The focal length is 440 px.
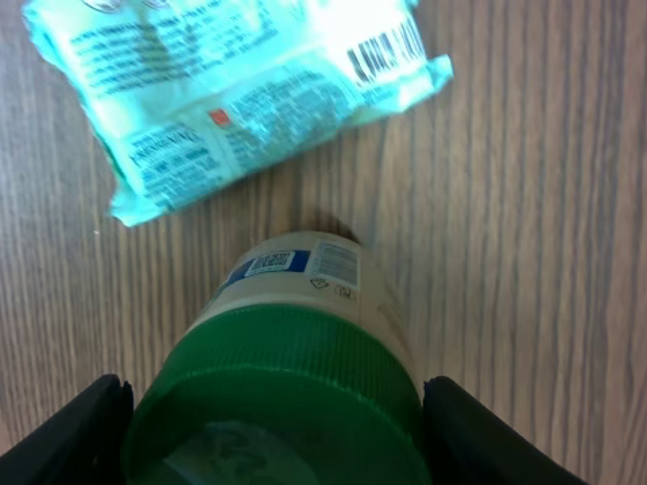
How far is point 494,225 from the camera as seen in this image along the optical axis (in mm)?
181

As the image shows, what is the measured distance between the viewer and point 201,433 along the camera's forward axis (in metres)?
0.073

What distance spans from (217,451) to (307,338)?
2.5 centimetres

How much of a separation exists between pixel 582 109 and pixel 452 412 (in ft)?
0.481

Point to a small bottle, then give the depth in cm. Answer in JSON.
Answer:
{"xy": [295, 282], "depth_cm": 10.3}

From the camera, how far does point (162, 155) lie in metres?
0.123

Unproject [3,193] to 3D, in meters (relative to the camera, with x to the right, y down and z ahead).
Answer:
(-0.119, -0.018, 0.153)

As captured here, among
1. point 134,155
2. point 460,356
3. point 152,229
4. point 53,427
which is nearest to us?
point 53,427

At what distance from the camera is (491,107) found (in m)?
0.169

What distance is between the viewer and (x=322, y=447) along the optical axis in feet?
0.241

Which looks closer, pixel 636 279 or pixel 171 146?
pixel 171 146

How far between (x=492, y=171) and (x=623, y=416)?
0.449ft

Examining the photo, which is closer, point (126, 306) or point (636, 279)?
point (126, 306)

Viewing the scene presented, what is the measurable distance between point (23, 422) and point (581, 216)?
0.814 ft

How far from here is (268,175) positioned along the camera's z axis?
0.540 ft

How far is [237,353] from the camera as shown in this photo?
0.242 ft

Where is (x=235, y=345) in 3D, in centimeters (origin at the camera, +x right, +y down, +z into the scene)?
(-1.6, 1.8, 7.6)

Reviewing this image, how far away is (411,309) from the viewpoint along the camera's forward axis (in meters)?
0.186
